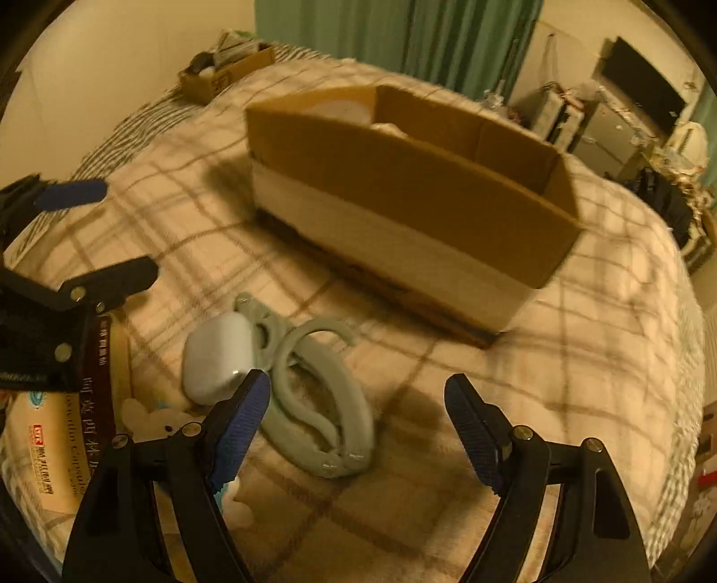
1. Which one is more distant from the lens: the spot at pixel (350, 282) or the spot at pixel (308, 477)?
The spot at pixel (350, 282).
2. Tell me the distance between the camera and the spot at pixel (438, 500). (Unit: inches)
Around 3.4 inches.
3. In the actual world, the spot at pixel (447, 82) is how far from the spot at pixel (308, 477)? (Unit: inches)
Around 101.0 inches.
4. Could you check which is nearer to the camera, the spot at pixel (186, 411) or the spot at pixel (153, 160)?
The spot at pixel (186, 411).
5. Tell me how far it is between the spot at pixel (352, 512) and the spot at pixel (438, 500). (Unit: inches)
Around 1.4 inches.
